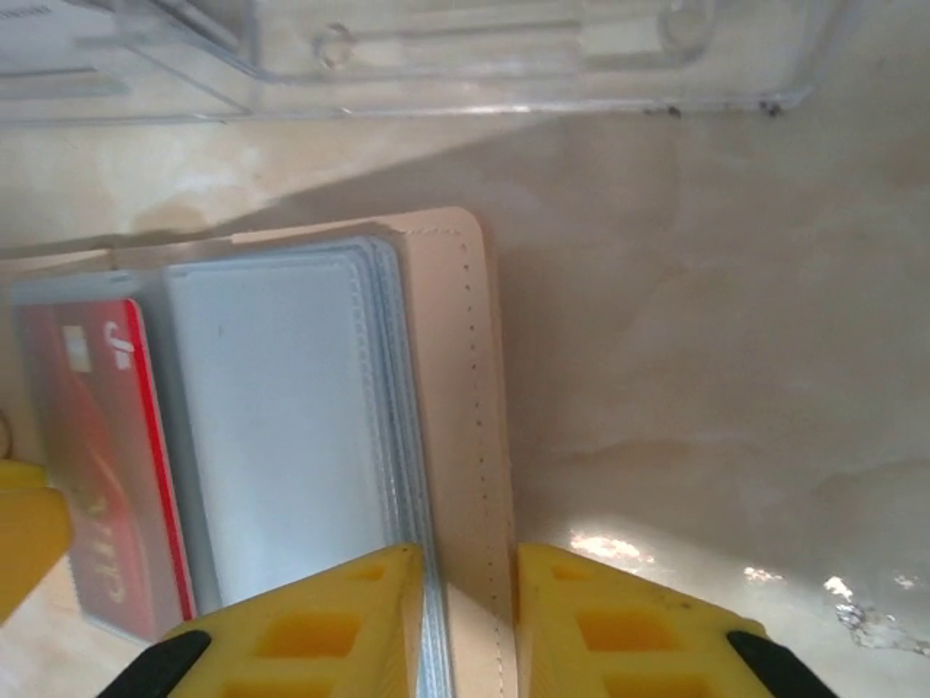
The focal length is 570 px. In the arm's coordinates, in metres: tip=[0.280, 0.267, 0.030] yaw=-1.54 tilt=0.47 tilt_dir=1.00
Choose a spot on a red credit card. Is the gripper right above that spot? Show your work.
Red credit card: at (85, 349)
Going straight down, the gripper lands at: (472, 566)
Offset right in the picture ≈ -0.098 m
Offset up in the picture ≈ 0.030 m
Picture right, in the arm's axes = (cos(yaw), sin(yaw)) = (cos(-1.54), sin(-1.54)) = (0.031, -1.000)
Picture up, in the arm's axes = (-sin(yaw), cos(yaw)) = (1.000, 0.031)
Move = offset right × picture right + offset up × picture up = -0.098 × (0.031, -1.000) + 0.030 × (1.000, 0.031) = (0.027, 0.099) m
Goal = tip + move = (0.280, 0.267) + (0.027, 0.099) = (0.307, 0.366) m
Length of the move = √(0.027² + 0.099²) = 0.103 m
Lined up (within 0.02 m)? 0.103 ≥ 0.02, so no
